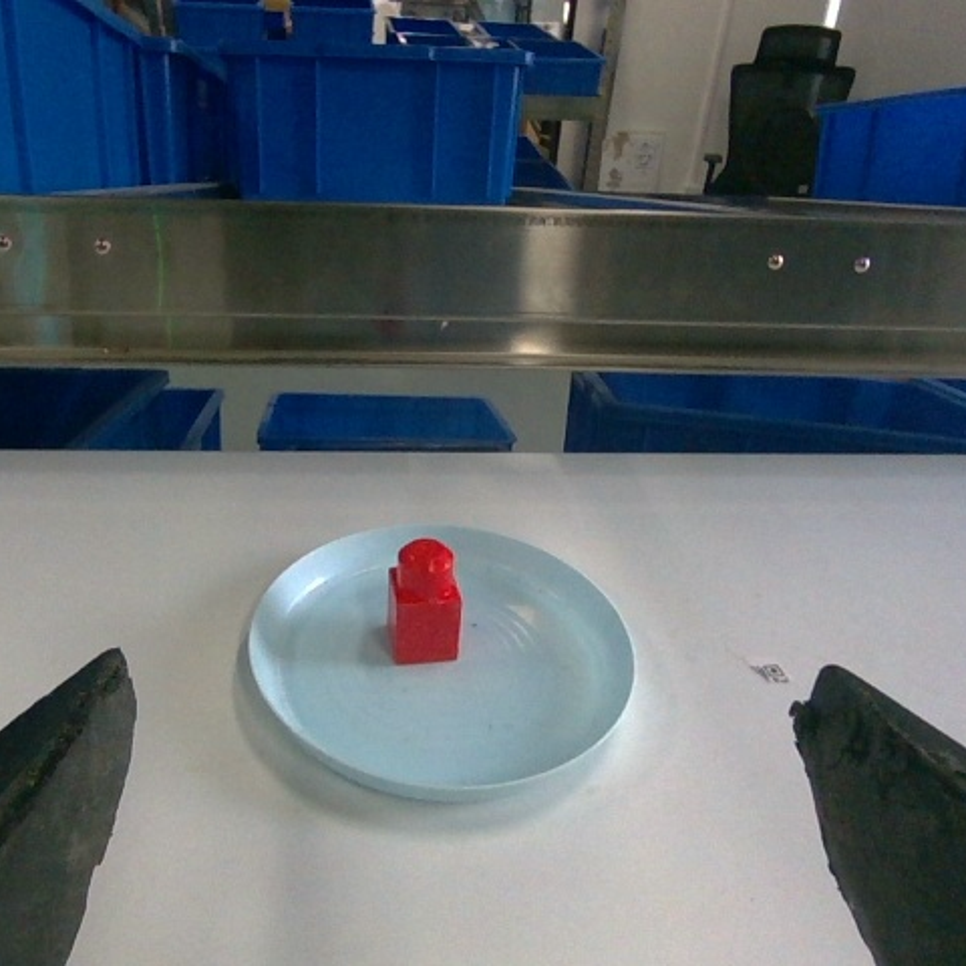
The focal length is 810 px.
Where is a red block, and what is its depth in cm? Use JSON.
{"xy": [425, 602], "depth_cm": 37.3}
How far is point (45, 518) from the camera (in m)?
0.495
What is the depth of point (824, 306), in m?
0.515
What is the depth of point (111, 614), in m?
0.418
